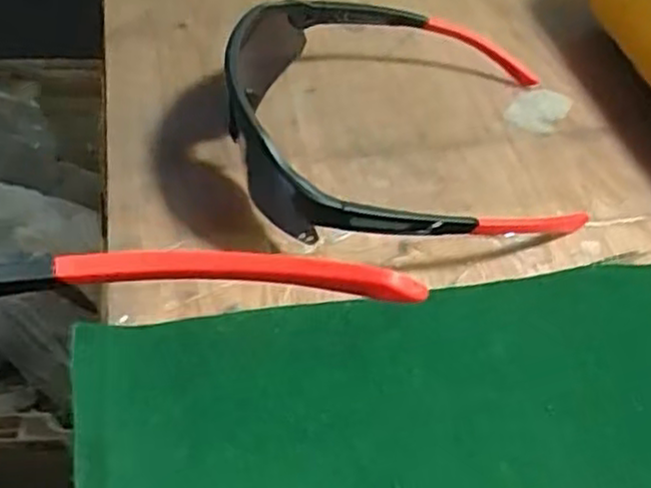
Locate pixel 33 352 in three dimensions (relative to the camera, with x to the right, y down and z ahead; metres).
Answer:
(-0.341, 0.126, 0.878)

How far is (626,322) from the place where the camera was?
0.324m

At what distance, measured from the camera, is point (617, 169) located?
38.7 centimetres

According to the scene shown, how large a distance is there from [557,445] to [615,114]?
204mm

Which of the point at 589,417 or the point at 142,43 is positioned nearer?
the point at 589,417

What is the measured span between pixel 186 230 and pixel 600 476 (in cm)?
20.4

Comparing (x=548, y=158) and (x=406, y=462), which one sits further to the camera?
(x=548, y=158)

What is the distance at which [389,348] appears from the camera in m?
0.308

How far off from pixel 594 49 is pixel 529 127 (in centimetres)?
8.5

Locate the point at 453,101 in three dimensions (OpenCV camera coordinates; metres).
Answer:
(0.071, -0.079, 0.412)

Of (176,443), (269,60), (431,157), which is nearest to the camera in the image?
(176,443)

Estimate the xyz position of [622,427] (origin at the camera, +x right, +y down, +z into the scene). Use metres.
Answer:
(0.117, 0.072, 0.294)

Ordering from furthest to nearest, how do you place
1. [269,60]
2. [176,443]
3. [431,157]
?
[269,60] → [431,157] → [176,443]

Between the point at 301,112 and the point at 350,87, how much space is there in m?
0.032

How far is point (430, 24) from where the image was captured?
41.3 centimetres

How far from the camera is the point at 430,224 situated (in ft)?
1.033

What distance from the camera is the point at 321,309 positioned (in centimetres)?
32.1

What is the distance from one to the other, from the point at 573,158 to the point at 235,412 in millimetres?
223

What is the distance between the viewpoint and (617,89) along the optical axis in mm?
417

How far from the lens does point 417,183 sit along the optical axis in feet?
1.224

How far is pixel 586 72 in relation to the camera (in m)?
0.435

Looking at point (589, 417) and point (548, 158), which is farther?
point (548, 158)

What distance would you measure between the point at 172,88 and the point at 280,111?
0.064 meters
